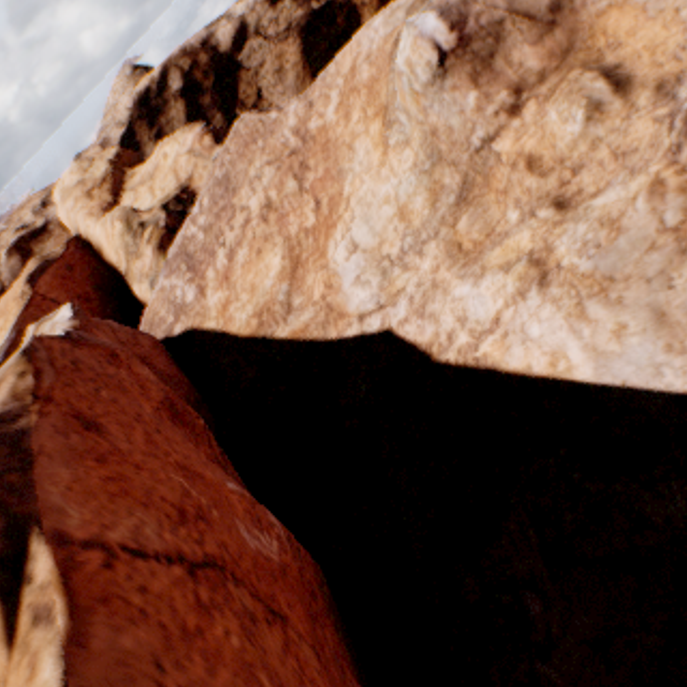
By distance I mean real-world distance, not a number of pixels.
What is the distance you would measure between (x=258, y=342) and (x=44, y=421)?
50.1ft

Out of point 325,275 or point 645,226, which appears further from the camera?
point 325,275

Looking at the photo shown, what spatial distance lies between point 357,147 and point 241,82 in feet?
99.7

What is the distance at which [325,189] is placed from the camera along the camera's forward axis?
73.6 ft

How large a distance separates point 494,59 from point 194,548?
15.3 meters

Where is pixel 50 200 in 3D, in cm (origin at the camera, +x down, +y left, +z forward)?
(-1298, 2773, 6803)

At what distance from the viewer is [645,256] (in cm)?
1315

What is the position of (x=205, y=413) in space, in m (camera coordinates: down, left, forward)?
(2.40, 4.55, 22.54)

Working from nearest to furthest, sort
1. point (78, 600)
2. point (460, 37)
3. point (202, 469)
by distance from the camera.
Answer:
point (78, 600) → point (202, 469) → point (460, 37)

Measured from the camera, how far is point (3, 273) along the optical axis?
166 feet

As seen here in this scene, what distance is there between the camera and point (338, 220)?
2182 centimetres

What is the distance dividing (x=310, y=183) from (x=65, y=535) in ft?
61.4

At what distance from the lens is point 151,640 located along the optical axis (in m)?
4.73

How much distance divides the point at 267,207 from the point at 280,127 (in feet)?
8.99

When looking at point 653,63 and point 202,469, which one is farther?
point 653,63

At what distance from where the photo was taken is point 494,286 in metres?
15.8

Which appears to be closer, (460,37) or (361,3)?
(460,37)

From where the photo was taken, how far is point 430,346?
16.8 m

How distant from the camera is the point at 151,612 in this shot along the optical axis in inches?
201

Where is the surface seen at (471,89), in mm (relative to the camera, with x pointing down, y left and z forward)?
(-6161, -3181, 18071)

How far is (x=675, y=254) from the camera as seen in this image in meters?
12.9

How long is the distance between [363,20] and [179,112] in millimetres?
13556

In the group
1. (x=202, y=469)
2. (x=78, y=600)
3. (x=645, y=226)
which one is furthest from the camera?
(x=645, y=226)
